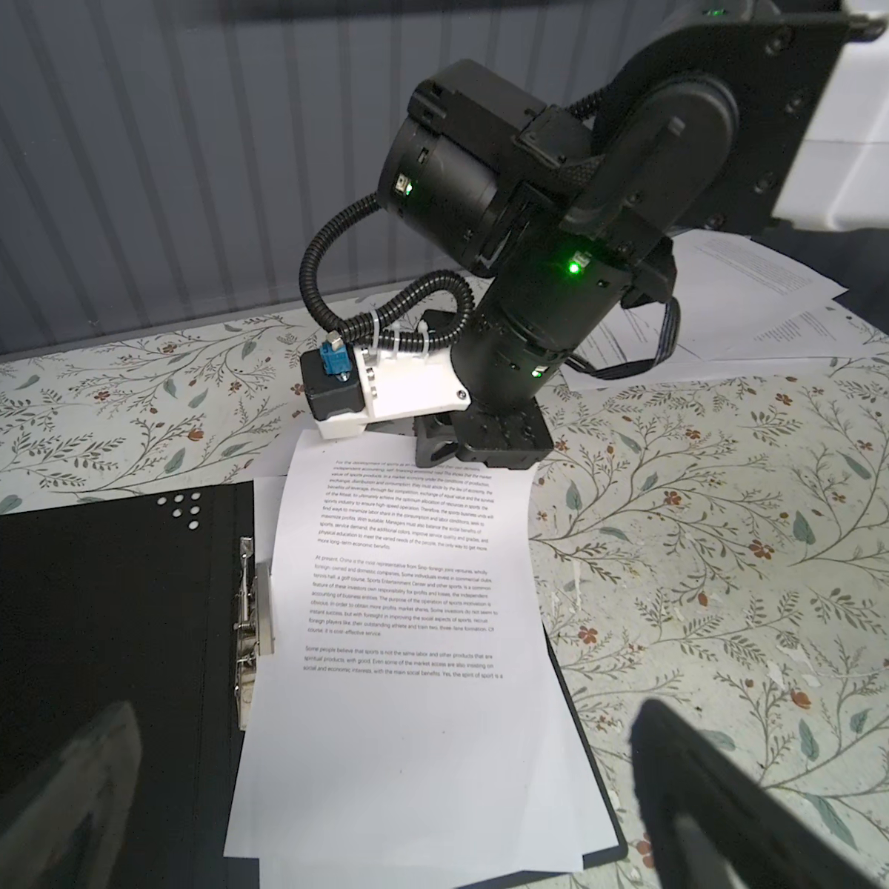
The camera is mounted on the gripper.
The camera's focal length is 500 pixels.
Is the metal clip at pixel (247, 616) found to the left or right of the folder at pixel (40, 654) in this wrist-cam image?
right

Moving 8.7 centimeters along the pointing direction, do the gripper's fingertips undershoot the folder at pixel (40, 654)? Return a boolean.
true

